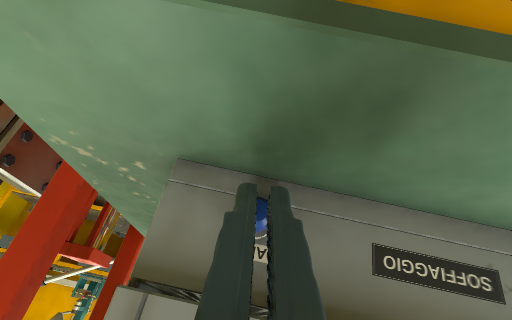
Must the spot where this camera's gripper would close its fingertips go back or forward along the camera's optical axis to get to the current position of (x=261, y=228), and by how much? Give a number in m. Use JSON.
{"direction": "forward", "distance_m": 0.019}

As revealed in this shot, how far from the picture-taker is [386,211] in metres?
0.211

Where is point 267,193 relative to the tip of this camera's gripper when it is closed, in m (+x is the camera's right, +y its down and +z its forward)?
(0.005, 0.003, 0.044)

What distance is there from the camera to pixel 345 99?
133 millimetres

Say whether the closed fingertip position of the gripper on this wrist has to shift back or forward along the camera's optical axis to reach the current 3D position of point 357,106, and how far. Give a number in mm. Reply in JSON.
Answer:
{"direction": "back", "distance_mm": 31}

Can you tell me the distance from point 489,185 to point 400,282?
82 mm

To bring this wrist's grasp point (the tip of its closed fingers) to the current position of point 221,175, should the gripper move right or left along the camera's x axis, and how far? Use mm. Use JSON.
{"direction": "left", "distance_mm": 30}

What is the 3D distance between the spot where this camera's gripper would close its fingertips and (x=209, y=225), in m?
0.052

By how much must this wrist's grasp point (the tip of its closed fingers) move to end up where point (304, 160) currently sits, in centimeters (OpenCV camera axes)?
(2.9, -2.2, 2.0)

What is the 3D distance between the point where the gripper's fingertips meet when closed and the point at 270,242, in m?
0.052

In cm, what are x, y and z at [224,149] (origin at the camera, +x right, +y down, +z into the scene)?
(-2.2, -0.7, 19.5)

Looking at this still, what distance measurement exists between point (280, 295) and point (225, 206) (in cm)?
12.3

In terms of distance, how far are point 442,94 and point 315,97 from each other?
0.176 ft

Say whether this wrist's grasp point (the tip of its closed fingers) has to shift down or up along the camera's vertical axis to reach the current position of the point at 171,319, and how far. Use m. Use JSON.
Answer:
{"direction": "down", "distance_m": 0.066}

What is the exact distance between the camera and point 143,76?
14.7 centimetres

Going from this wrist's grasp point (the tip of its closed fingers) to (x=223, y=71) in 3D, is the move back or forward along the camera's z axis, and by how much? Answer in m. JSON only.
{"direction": "back", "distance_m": 0.033}

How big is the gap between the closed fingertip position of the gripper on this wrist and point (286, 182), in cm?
5.4

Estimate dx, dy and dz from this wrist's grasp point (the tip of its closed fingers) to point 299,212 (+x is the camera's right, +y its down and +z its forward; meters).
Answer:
(0.028, 0.016, 0.039)

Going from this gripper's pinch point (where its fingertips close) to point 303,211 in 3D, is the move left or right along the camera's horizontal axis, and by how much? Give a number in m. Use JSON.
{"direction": "right", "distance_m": 0.031}

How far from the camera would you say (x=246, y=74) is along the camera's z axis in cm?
13.2
